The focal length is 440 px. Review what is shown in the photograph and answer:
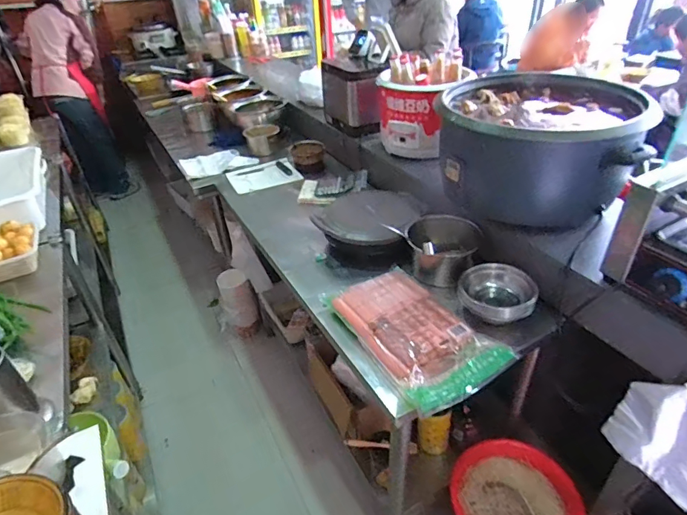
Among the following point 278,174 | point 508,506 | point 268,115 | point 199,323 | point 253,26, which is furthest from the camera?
point 253,26

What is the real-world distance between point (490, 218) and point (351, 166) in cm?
65.0

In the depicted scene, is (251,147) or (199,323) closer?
(251,147)

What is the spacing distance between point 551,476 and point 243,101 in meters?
1.721

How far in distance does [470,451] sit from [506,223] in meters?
0.657

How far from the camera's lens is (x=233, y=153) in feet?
5.575

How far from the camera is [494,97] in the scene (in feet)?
3.650

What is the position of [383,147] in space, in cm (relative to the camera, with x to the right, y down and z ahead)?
(13.2, -35.8, 143.0)

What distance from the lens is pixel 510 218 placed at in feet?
3.294

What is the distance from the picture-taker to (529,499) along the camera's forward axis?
1.132 m

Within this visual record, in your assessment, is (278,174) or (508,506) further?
(278,174)

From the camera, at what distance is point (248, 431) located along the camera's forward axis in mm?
1567

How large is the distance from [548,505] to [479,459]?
0.624 feet

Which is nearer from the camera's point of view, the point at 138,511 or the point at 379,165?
the point at 138,511

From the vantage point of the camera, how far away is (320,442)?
152.8 centimetres

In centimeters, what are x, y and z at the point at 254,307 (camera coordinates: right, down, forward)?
(-36.3, 20.6, 178.6)

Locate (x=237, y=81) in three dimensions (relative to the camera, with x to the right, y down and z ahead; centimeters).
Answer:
(-52.2, -86.5, 215.8)

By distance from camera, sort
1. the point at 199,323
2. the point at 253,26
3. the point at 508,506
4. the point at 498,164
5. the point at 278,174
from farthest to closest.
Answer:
the point at 253,26 → the point at 199,323 → the point at 278,174 → the point at 508,506 → the point at 498,164

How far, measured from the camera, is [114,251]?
7.870ft

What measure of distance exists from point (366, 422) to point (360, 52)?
120.8 centimetres

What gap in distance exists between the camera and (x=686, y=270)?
0.733 metres

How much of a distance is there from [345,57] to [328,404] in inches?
47.52

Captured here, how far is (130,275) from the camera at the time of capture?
2.170 meters
